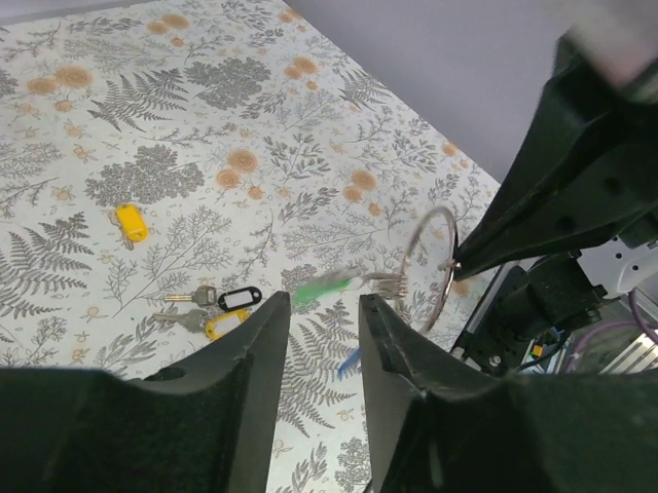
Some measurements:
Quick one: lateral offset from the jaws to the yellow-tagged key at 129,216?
left: 22 cm
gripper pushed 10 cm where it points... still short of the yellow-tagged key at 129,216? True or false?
true
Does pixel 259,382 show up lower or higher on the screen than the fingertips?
lower
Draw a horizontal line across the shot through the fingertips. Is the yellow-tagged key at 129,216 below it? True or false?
false
